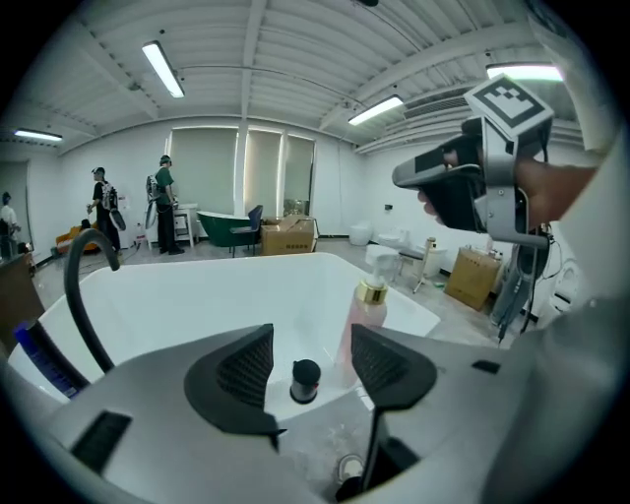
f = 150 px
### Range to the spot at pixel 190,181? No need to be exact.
Maybe 2.53 meters.

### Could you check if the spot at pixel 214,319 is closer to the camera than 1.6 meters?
yep

